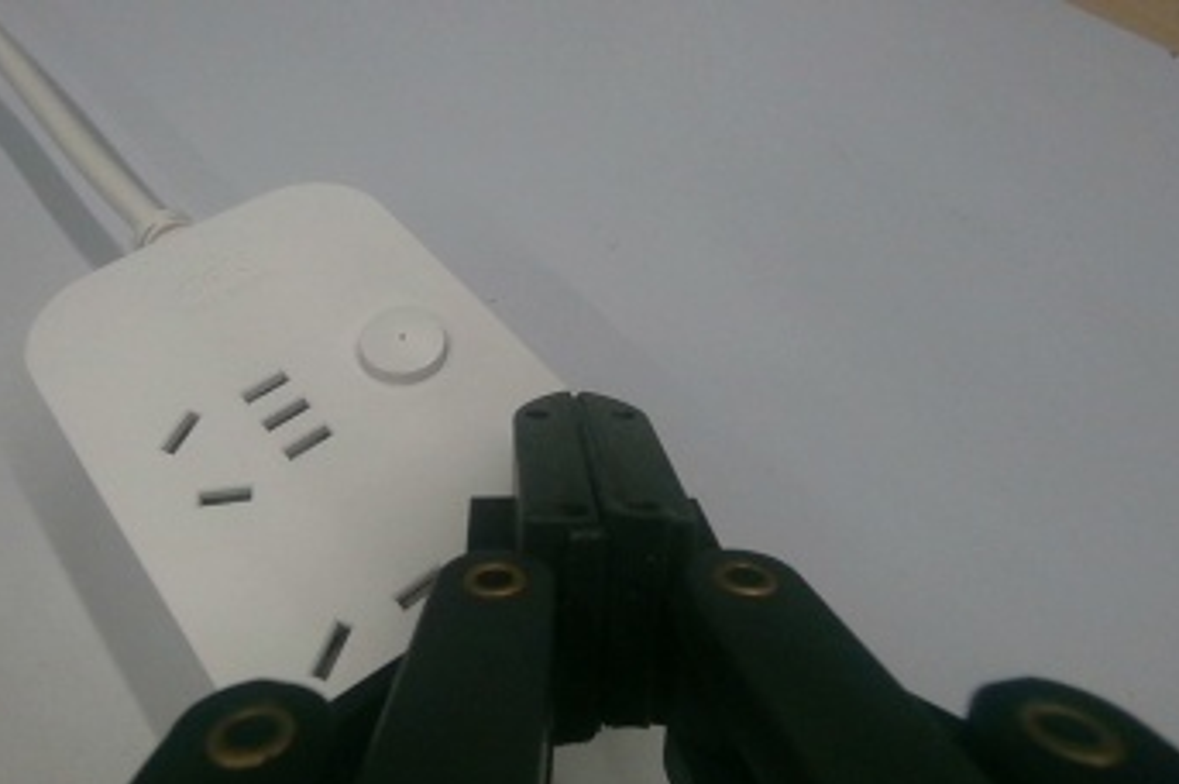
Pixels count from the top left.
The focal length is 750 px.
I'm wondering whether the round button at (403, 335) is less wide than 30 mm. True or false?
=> true
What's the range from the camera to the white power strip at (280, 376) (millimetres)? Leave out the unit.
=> 121
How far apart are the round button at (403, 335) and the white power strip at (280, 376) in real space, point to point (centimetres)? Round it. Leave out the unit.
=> 2
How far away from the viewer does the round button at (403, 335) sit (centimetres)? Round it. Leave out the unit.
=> 12
